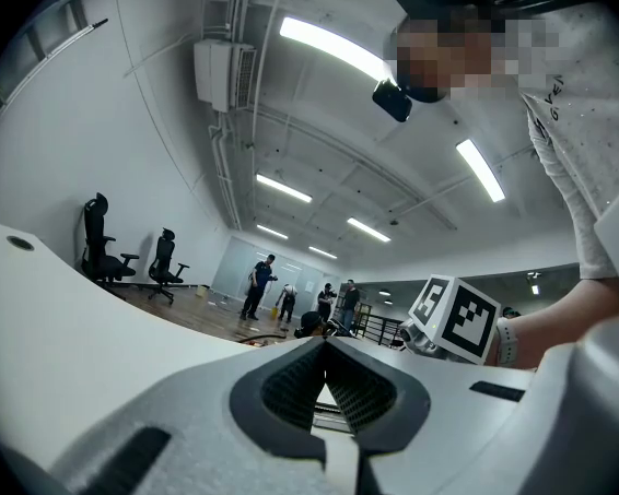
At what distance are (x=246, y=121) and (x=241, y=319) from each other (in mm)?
4268

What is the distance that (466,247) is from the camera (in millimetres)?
2810

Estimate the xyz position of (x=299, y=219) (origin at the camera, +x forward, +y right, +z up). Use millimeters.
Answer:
(6383, -408, 1108)

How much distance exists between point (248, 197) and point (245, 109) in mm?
3501

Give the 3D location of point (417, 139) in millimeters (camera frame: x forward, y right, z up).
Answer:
(2022, 1640, 1729)

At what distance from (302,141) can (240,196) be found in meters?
3.343

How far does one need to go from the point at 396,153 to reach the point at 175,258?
16.465 feet

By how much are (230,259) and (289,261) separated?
234.7 centimetres

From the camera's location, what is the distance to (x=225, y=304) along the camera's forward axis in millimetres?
4595

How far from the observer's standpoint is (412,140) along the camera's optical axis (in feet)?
6.788

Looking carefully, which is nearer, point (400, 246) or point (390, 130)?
point (390, 130)

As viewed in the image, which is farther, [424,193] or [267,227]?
[267,227]

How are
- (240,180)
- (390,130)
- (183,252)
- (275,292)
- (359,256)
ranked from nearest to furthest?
(390,130)
(183,252)
(240,180)
(275,292)
(359,256)

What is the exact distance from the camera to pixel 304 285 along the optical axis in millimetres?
5925

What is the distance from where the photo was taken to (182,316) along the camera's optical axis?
2.226 metres

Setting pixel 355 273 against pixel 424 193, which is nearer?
pixel 424 193

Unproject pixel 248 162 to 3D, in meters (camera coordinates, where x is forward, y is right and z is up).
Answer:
(3.950, -1.586, 2.206)

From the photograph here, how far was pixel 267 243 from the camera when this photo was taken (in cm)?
629.4

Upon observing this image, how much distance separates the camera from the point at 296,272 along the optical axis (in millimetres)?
6041

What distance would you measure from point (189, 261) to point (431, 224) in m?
6.667

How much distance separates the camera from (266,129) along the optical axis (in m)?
2.945

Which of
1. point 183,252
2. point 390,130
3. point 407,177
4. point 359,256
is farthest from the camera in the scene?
point 359,256

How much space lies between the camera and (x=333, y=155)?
312.2 centimetres
